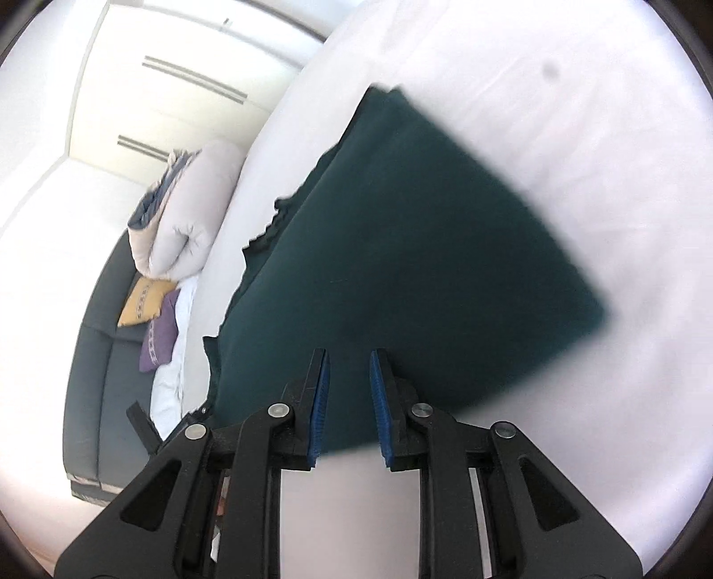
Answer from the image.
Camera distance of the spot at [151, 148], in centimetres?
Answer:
186
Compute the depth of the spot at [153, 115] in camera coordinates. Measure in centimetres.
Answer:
162
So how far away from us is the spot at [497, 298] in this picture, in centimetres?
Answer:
11
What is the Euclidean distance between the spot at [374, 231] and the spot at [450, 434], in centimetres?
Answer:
14
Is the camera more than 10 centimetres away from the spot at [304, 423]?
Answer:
No.
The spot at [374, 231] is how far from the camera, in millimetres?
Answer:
178
